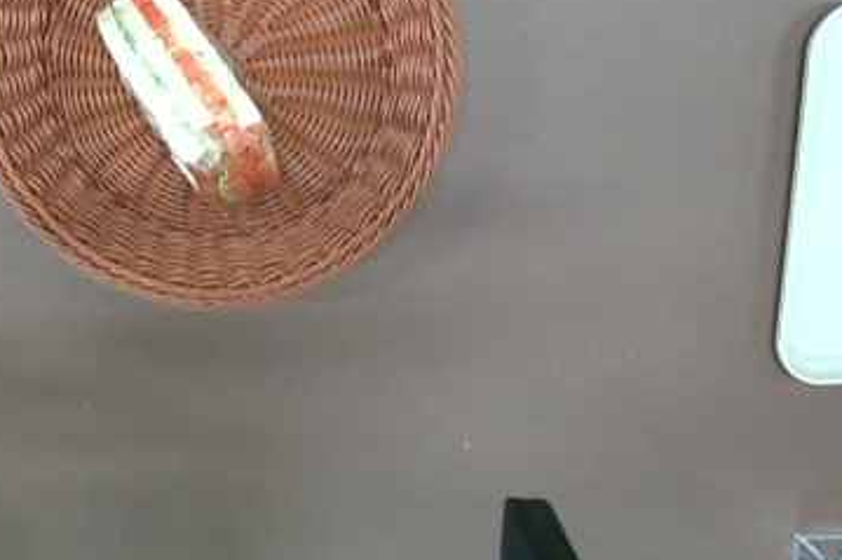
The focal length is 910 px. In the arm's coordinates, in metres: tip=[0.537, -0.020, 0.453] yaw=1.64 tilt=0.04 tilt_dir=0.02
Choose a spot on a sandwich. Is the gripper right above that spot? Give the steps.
Sandwich: at (188, 87)
Where the gripper would land: (287, 165)
Gap right in the picture ≈ -0.050 m
Gap up in the picture ≈ 0.057 m
Picture right, in the arm's axes = (cos(yaw), sin(yaw)) = (cos(1.64), sin(1.64)) = (-0.069, 0.998)
Picture up, in the arm's axes = (-sin(yaw), cos(yaw)) = (-0.998, -0.069)
Move = gap right · picture right + gap up · picture up = -0.050 · (-0.069, 0.998) + 0.057 · (-0.998, -0.069) = (-0.053, -0.054) m
Target = tip + move = (0.537, -0.020) + (-0.053, -0.054) = (0.484, -0.074) m
Length of the move = √((-0.053)² + (-0.054)²) = 0.076 m
Lined up (within 0.02 m)? 0.076 ≥ 0.02, so no
